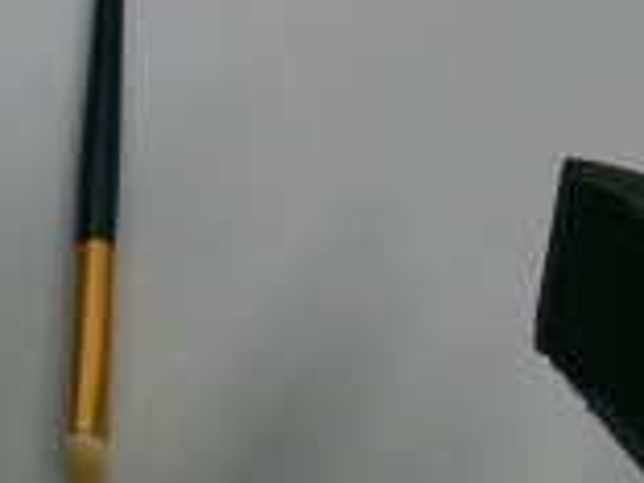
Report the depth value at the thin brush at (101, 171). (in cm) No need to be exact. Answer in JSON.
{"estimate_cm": 17}
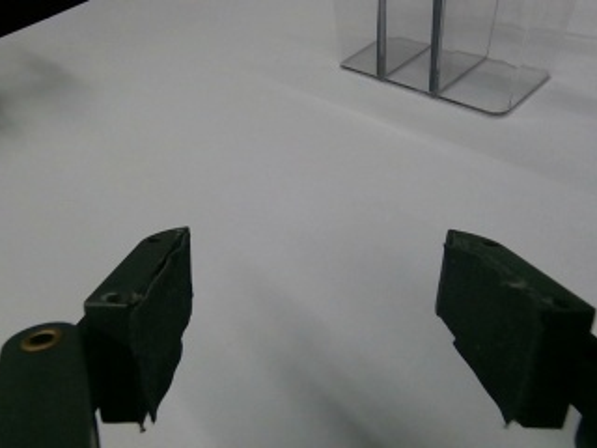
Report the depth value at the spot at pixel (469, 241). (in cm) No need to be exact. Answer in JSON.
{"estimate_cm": 9}
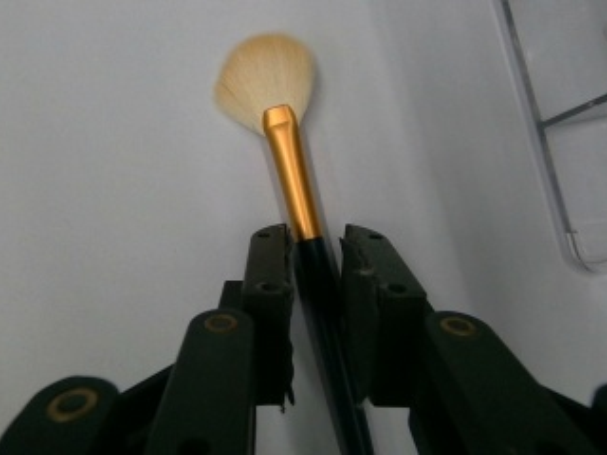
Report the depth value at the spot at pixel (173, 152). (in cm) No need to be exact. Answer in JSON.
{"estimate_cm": 11}
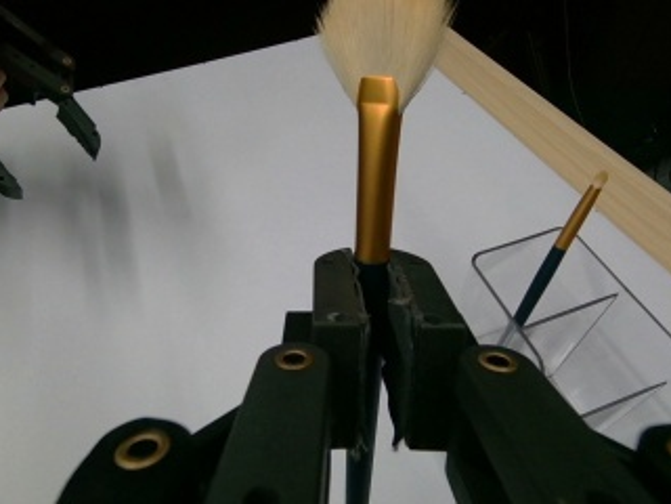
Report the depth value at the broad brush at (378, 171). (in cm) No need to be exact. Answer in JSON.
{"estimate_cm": 9}
